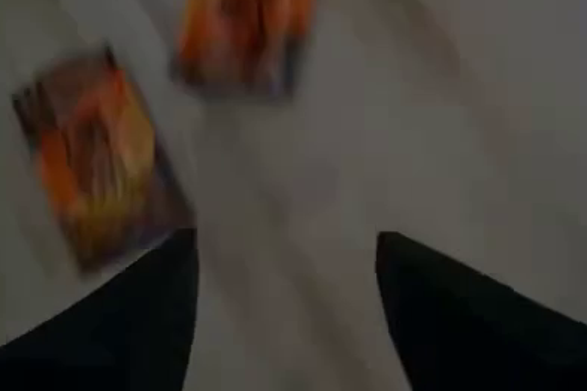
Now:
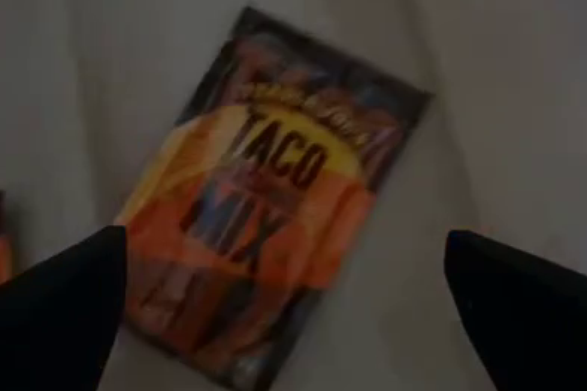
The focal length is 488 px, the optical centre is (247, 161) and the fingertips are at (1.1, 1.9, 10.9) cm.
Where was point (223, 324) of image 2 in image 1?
[254, 56]
